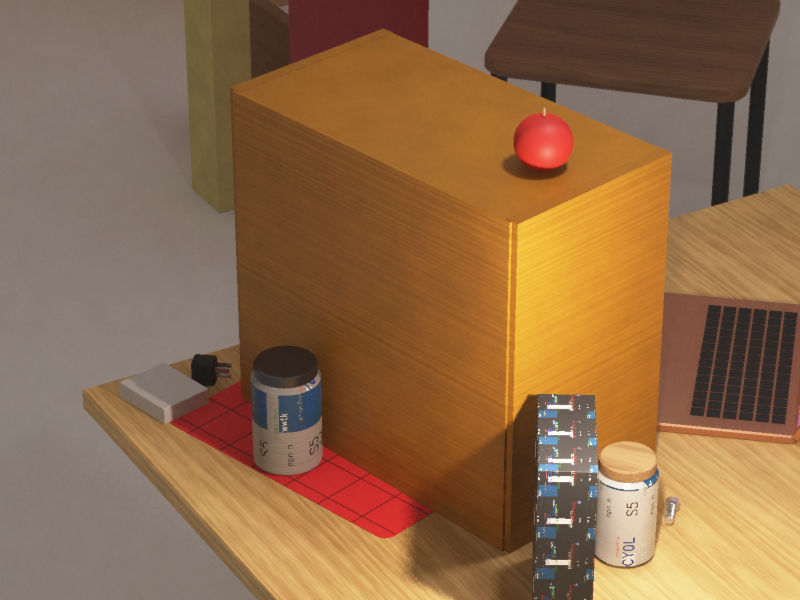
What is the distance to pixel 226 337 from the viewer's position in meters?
4.446

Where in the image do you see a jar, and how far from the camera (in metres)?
(626, 504), 2.789 metres

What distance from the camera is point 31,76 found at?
535.6 cm

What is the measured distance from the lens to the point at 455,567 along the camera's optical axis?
2.837m

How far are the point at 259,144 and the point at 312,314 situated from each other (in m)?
0.202

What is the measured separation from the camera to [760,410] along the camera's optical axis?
10.134 feet

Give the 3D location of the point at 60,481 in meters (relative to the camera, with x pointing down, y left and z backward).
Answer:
(0.281, 0.526, -4.066)

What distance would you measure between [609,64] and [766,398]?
1.298 metres

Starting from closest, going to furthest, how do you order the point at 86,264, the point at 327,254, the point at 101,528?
1. the point at 327,254
2. the point at 101,528
3. the point at 86,264

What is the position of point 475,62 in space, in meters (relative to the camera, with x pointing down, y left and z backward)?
(-0.490, -0.156, -5.413)

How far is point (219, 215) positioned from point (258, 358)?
1.892m

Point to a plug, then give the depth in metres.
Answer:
(208,369), 3.145 metres

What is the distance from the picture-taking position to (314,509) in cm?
293.4

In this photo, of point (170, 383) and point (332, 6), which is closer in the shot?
point (170, 383)

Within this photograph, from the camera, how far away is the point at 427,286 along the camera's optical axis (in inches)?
110.04

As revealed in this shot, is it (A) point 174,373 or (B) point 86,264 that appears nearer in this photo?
(A) point 174,373

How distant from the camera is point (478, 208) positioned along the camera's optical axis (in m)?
2.688

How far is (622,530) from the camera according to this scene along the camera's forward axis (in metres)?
2.806

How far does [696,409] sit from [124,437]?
0.672 metres
